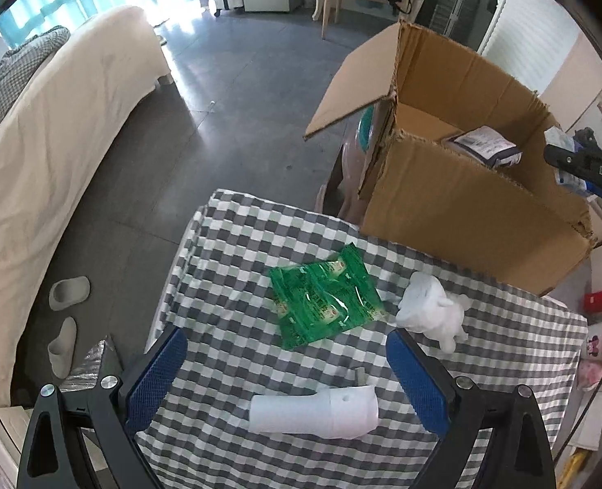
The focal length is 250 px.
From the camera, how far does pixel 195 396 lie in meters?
0.18

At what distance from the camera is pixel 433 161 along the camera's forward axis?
0.488ft

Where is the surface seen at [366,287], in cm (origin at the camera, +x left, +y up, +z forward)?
(-5.6, -3.7, 21.0)

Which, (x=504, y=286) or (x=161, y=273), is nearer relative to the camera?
(x=504, y=286)

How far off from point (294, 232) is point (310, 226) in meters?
0.02

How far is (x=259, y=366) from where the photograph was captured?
0.628 feet

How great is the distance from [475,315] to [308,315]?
17.5cm

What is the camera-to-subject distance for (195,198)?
0.87 m

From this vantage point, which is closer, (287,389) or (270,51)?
(287,389)

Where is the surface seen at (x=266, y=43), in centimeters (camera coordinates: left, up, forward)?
(19.9, 127.5, 120.2)

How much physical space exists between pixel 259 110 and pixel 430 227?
1.04m

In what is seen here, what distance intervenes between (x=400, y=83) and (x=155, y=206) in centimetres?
91.2

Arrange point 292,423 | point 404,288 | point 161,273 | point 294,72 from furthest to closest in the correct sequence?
point 294,72 → point 161,273 → point 404,288 → point 292,423

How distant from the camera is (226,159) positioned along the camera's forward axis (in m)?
0.92

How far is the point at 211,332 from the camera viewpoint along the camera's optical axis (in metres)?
0.20

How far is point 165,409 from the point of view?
17.3 cm

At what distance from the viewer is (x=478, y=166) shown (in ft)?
0.45
